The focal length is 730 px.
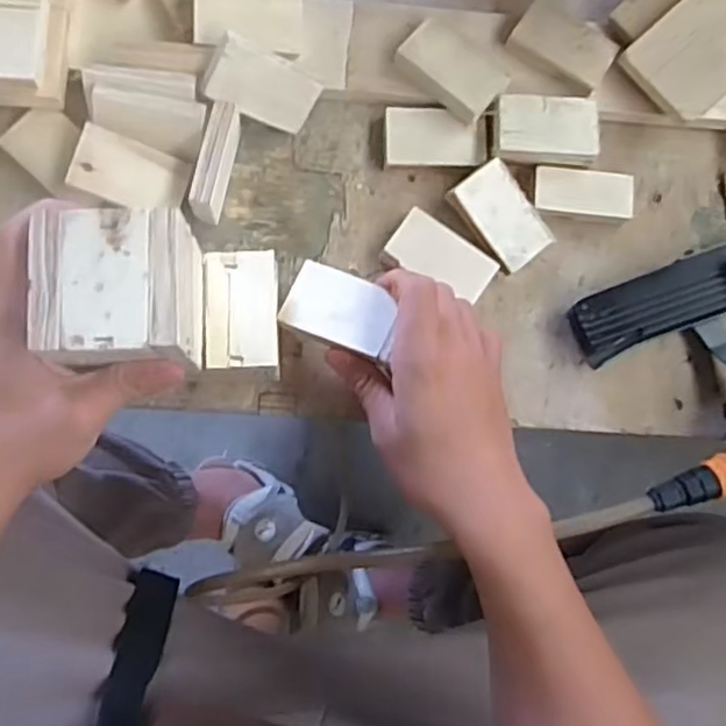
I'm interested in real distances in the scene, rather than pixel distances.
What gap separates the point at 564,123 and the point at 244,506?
21.75 inches

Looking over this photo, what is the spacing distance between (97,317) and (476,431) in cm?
21.1

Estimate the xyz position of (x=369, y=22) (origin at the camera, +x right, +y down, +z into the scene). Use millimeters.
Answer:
(5, -241, 517)

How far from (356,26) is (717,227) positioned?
303 mm

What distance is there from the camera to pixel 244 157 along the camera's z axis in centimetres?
51.5

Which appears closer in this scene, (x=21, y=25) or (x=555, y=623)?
(x=555, y=623)

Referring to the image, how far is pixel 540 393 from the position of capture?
50.5 centimetres

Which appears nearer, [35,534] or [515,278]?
[515,278]

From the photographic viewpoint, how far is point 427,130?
0.510m

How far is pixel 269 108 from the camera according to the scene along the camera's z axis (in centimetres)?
49.3

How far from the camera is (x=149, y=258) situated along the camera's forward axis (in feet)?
1.193

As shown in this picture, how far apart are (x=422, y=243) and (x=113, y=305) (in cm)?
22.0

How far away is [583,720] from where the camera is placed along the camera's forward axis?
1.278 feet

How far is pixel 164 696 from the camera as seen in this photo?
499 millimetres

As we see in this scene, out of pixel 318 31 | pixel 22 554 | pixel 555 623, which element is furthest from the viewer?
pixel 22 554

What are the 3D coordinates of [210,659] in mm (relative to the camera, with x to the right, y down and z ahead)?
(-111, 215, 531)

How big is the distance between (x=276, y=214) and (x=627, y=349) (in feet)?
0.870

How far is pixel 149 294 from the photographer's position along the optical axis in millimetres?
360

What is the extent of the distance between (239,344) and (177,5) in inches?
9.61

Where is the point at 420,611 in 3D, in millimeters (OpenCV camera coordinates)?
(66, 283, 830)

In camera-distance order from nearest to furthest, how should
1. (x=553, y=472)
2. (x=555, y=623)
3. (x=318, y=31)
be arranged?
(x=555, y=623) → (x=318, y=31) → (x=553, y=472)

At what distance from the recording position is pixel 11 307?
371 mm

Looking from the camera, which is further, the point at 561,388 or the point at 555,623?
the point at 561,388
